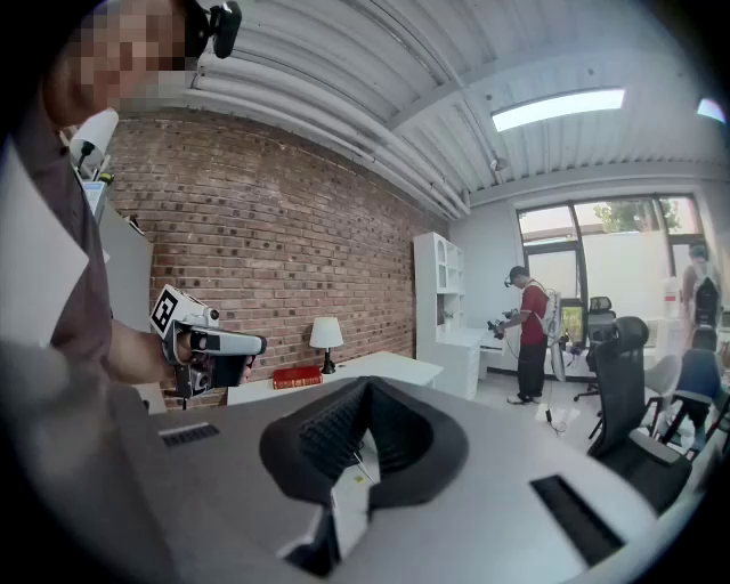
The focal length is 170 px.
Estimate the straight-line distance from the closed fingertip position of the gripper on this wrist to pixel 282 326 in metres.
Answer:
1.071

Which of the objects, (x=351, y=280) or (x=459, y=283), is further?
(x=459, y=283)

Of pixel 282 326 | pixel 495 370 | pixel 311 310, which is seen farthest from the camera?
pixel 495 370

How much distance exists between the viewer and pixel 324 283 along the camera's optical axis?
1.232 metres

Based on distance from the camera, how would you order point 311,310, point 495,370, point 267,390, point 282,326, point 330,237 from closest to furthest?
point 267,390 → point 282,326 → point 311,310 → point 330,237 → point 495,370

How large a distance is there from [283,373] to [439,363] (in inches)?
58.51

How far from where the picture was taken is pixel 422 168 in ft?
4.906

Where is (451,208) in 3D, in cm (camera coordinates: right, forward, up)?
(123.3, 229.2, 127.7)

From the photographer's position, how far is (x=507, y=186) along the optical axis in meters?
1.996

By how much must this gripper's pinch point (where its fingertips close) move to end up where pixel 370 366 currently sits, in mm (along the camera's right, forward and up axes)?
(16, 1089, -483)

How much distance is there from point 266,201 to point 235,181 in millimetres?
239

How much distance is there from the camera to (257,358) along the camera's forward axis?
35.32 inches

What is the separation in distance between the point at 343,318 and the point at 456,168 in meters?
2.429

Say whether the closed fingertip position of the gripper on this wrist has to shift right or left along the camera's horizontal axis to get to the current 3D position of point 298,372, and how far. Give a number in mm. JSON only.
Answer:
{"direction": "left", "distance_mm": 426}

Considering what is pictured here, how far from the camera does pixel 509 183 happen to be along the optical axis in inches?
77.08

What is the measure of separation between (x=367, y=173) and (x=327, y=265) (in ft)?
3.632

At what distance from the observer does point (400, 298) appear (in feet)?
5.987

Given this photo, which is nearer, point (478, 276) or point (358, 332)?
point (358, 332)

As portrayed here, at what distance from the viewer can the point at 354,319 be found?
4.593 ft

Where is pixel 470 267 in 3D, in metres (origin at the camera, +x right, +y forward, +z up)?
(1.681, 2.599, 0.425)

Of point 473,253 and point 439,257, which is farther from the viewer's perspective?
point 473,253

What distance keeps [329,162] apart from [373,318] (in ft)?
4.737

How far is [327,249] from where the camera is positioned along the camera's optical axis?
1.256 metres

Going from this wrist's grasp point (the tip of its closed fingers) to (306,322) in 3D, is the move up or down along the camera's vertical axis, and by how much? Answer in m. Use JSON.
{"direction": "down", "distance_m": 0.146}

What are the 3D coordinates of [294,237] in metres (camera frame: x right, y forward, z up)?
(-0.501, 1.085, 0.375)

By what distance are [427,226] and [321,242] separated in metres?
1.704

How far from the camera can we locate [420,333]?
185.0cm
